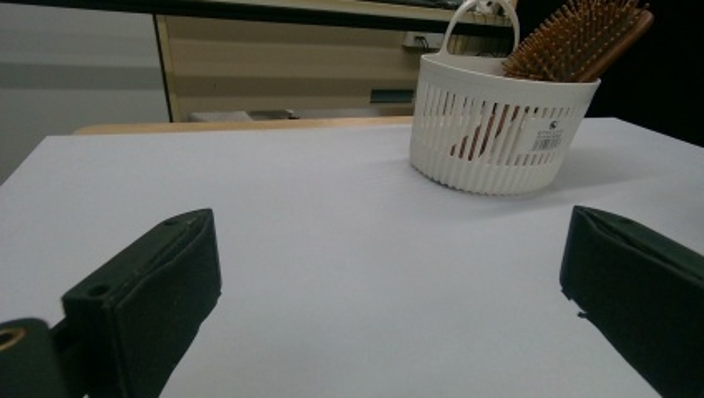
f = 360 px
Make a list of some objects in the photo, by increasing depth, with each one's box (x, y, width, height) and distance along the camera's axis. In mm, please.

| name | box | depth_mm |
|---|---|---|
| white plastic basket | [410, 0, 191, 194] | 287 |
| brown wooden hairbrush | [503, 0, 150, 83] | 320 |

